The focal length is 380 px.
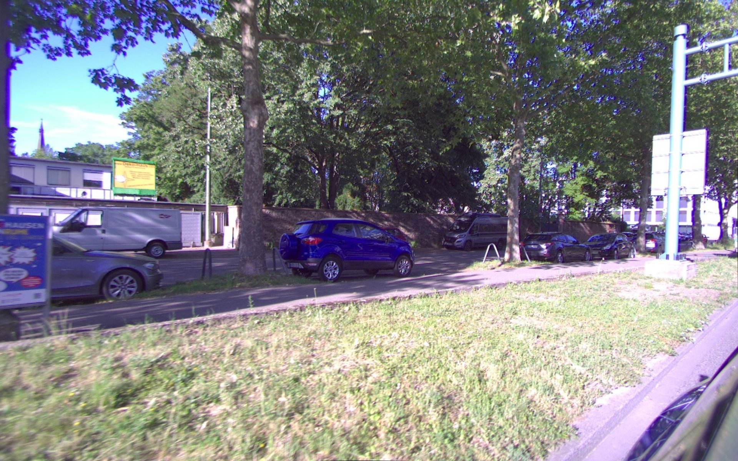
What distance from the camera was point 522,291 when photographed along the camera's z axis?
768 cm

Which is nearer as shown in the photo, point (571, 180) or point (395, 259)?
point (395, 259)

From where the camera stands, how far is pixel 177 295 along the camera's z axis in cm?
692

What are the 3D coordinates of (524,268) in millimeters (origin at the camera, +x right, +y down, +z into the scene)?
(5088, 1301, 12075)

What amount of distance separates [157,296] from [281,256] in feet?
10.7

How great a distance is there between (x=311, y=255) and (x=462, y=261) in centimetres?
895

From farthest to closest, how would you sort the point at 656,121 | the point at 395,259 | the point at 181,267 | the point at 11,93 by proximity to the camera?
the point at 656,121 → the point at 181,267 → the point at 395,259 → the point at 11,93

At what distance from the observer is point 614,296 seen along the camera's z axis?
24.4ft

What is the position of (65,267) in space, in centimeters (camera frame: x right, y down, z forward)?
(-513, 68, 657)

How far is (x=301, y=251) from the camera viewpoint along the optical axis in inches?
387

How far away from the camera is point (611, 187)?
4577cm

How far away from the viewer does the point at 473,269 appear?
12044mm

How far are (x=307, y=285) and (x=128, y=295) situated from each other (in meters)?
3.32

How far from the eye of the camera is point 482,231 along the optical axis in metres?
27.6

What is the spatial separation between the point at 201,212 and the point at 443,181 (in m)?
18.7

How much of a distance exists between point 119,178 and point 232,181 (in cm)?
661

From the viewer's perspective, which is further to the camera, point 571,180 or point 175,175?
point 571,180

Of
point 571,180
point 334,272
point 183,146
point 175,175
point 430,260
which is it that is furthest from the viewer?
point 571,180

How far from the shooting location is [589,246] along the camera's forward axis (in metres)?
18.1

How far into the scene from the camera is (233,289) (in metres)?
7.49

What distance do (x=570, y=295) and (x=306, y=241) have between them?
600 centimetres

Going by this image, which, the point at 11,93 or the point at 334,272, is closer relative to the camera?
the point at 11,93

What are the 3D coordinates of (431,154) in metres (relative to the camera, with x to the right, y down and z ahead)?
(3.83, -3.92, 21.59)
